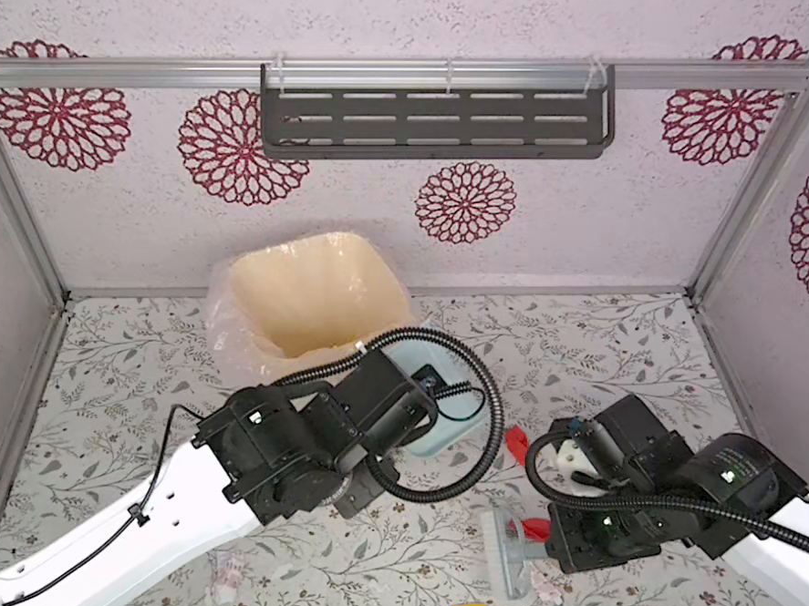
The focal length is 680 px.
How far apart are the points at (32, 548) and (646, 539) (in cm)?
78.1
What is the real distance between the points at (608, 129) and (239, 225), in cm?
59.8
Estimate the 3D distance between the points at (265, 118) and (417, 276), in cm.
45.3
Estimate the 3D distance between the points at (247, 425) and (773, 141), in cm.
99.0
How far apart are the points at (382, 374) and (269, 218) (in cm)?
73.4
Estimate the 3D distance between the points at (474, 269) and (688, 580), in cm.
61.9
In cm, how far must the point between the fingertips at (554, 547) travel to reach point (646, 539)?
17.0
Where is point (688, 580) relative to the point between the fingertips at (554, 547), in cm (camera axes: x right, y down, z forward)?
23.2, 9.3, 17.4
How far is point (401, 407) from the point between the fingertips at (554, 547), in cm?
34.1
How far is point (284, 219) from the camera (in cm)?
116.1
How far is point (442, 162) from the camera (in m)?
1.088
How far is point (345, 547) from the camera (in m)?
0.934
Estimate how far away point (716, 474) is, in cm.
48.8
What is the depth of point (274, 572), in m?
0.911
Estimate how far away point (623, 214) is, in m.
1.166
